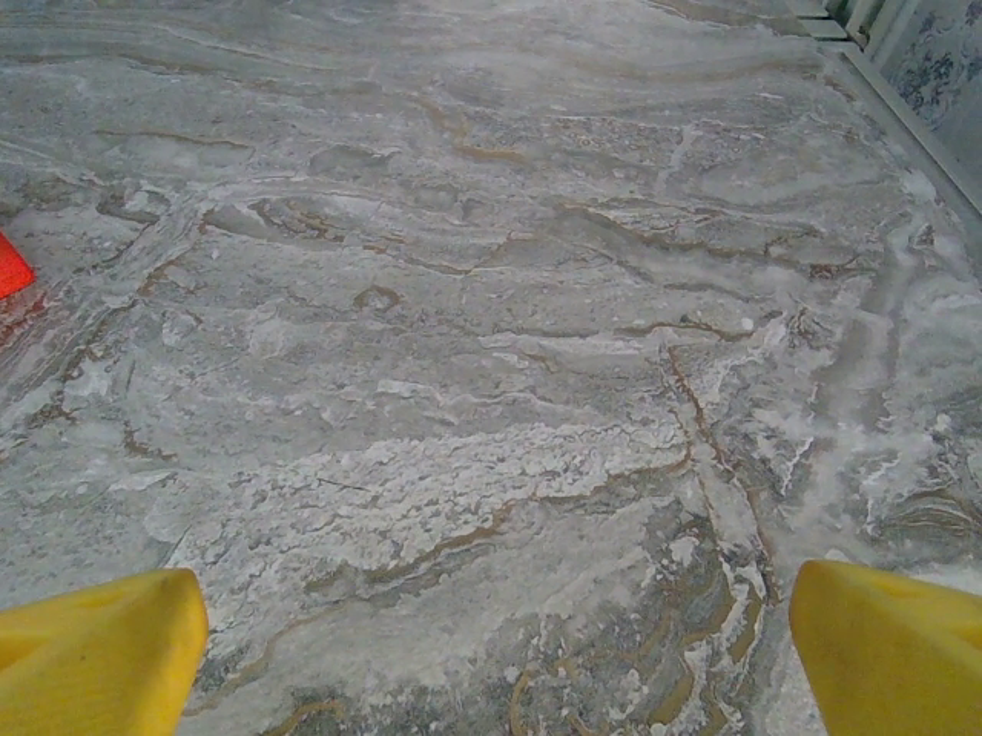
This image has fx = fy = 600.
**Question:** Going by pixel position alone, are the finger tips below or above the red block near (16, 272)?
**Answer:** Below.

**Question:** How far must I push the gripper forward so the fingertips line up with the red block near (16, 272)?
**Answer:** Approx. 4.5 in.

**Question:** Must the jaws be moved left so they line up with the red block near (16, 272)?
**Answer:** Yep.

